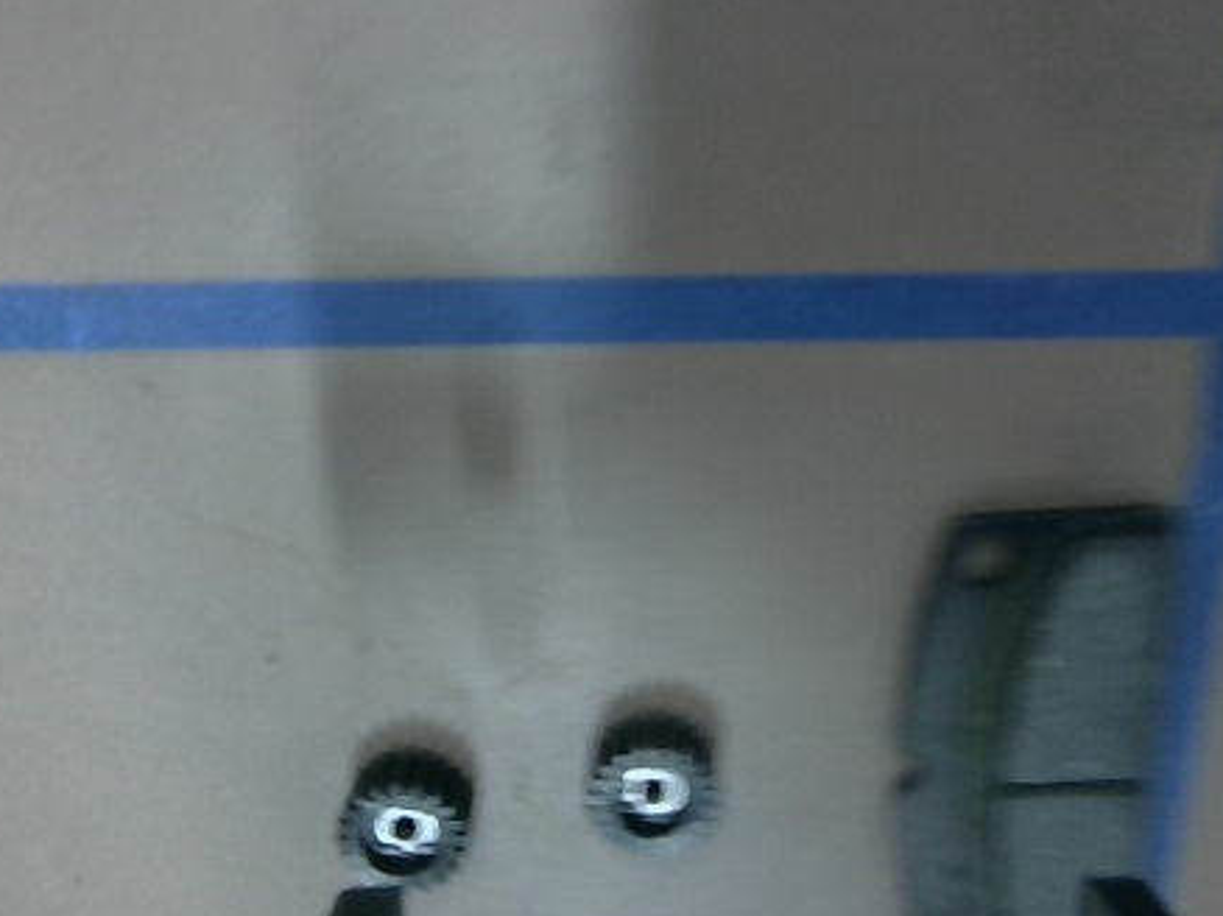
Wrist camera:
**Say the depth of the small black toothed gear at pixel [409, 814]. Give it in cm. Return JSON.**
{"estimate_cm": 21.8}

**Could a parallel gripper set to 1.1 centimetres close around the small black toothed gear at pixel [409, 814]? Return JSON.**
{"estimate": false}

